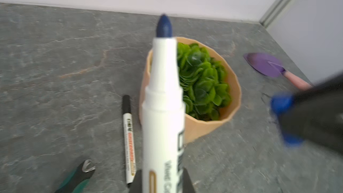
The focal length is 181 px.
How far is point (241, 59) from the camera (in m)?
0.525
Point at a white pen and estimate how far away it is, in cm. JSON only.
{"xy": [163, 114], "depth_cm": 4.8}
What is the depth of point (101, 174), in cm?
25.2
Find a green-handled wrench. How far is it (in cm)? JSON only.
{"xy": [69, 189], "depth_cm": 21.8}
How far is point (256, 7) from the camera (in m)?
0.679
